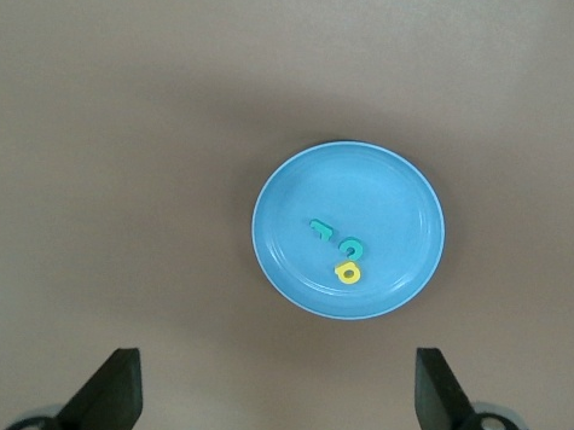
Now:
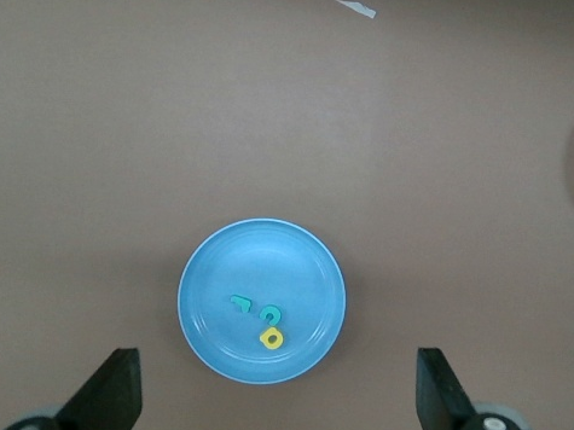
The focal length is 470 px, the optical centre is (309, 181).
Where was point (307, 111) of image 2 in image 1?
[447, 14]
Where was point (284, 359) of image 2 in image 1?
[359, 296]
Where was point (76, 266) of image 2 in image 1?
[147, 156]
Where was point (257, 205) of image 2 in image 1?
[360, 124]
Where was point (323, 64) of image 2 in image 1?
out of view
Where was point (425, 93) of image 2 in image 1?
out of view
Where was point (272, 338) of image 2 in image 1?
[348, 273]
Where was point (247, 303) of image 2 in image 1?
[327, 231]
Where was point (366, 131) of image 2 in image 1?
[518, 53]
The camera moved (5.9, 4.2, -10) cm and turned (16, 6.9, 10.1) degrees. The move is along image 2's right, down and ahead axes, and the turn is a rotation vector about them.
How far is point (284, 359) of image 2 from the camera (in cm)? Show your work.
In image 1: (359, 296)
Lens distortion: small
With the camera's turn undone = (359, 296) rotated by (-16, -6.9, -10.1) degrees = (338, 440)
Shift in y = 440 − 359 = 81 px
Pixels from centre = 440 − 181 = 259 px
Depth = (focal length × move down − pixels from centre × move ahead) / shift = (470 × 4.2 − 259 × (-10)) / 81 = (1974 − (-2590)) / 81 = 4564 / 81 = 56.3 cm
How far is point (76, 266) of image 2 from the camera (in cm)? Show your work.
In image 1: (147, 156)
Lens distortion: small
With the camera's turn undone = (147, 156) rotated by (-16, -6.9, -10.1) degrees = (84, 328)
Shift in y = 328 − 266 = 62 px
Pixels from centre = 328 − 181 = 147 px
Depth = (focal length × move down − pixels from centre × move ahead) / shift = (470 × 4.2 − 147 × (-10)) / 62 = (1974 − (-1470)) / 62 = 3444 / 62 = 55.5 cm
